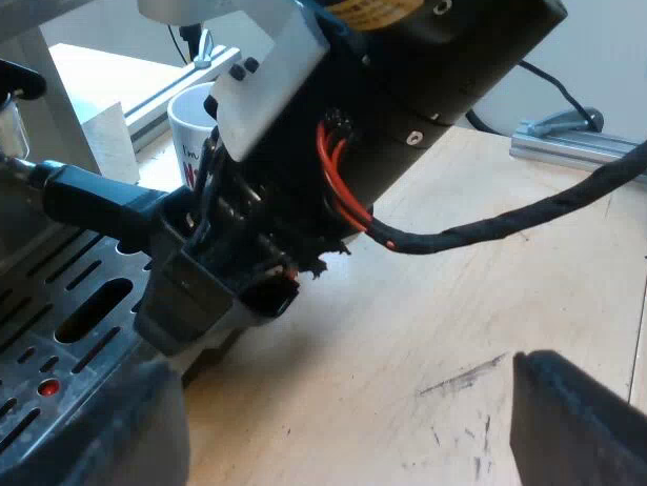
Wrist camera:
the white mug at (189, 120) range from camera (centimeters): 51.1
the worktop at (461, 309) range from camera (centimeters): 44.7
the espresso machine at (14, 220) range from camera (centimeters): 40.2
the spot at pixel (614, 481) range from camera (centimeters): 8.1
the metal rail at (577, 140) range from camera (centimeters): 59.7
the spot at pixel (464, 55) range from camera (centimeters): 18.7
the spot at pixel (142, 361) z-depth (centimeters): 34.5
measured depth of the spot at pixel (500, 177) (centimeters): 57.9
